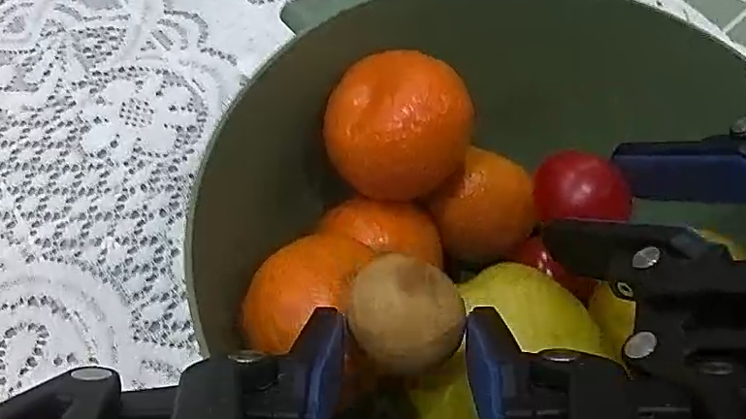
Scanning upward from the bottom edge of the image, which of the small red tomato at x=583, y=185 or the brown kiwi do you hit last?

the small red tomato

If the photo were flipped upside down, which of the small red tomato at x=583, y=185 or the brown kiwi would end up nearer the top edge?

the brown kiwi

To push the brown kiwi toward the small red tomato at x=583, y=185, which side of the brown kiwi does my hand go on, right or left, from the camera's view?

left

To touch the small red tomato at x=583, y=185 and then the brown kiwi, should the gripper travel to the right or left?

left

